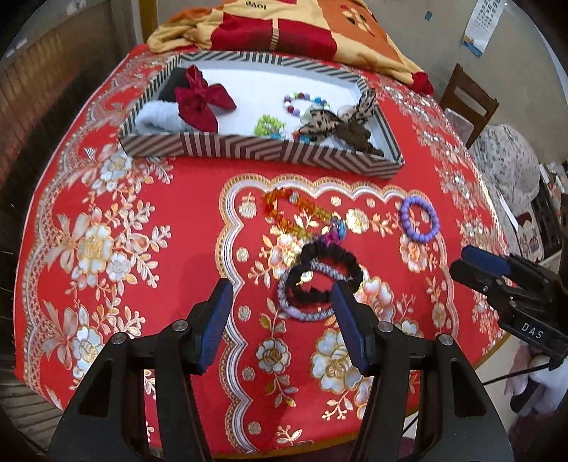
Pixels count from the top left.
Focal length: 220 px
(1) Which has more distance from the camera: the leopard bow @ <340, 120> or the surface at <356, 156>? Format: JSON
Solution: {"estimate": "leopard bow @ <340, 120>"}
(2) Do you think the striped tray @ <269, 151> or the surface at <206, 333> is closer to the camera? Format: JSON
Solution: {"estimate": "surface at <206, 333>"}
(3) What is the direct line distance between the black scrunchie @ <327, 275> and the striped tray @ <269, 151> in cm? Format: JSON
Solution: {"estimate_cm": 13.3}
